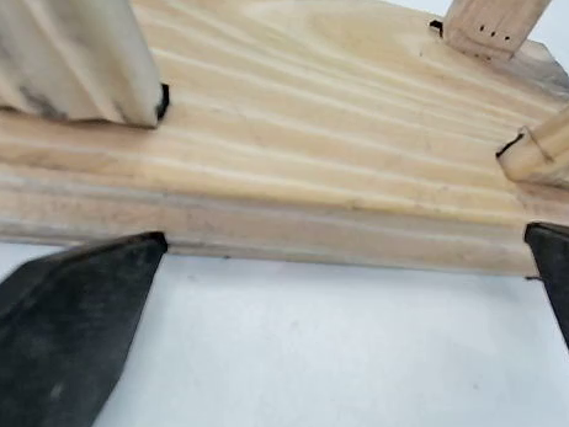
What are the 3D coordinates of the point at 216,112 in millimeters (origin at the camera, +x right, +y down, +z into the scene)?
(-17, -26, 98)

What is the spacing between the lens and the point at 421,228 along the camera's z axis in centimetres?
10.9

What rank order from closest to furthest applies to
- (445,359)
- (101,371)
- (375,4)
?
(101,371) < (445,359) < (375,4)

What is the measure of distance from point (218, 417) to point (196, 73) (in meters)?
0.089

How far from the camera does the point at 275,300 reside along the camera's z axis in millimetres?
109

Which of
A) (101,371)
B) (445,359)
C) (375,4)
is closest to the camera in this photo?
(101,371)

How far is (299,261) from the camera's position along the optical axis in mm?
117

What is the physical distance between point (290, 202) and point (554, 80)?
16.7cm

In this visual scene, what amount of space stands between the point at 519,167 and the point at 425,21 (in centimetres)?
9.2

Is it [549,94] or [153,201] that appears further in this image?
[549,94]

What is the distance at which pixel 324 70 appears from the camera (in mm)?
122

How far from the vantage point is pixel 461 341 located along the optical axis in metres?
0.112

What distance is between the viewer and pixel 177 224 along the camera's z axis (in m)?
0.093

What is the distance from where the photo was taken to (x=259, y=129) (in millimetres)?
98

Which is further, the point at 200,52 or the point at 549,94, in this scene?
the point at 549,94

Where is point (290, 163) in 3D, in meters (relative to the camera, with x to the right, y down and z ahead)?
(0.002, -0.013, 0.094)

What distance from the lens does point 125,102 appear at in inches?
3.72

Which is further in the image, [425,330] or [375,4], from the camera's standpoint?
[375,4]

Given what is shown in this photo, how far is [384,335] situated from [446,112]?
7.6 centimetres

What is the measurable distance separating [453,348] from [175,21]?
0.437 feet

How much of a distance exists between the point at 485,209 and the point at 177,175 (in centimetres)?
8.5

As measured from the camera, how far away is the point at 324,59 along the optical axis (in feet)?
0.414

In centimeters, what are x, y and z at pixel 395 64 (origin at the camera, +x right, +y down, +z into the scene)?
(4.1, -5.5, 13.6)
